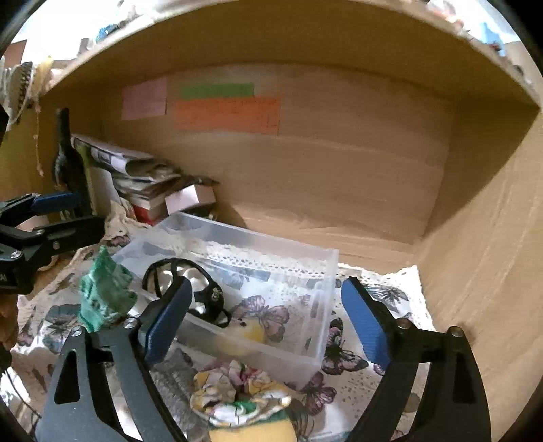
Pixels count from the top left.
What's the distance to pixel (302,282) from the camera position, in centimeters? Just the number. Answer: 30.7
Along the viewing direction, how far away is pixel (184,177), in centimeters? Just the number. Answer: 35.1
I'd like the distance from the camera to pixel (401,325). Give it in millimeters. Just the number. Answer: 65
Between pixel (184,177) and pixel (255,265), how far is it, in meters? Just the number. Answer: 0.199
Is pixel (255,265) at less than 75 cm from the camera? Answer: yes
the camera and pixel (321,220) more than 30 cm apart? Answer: yes
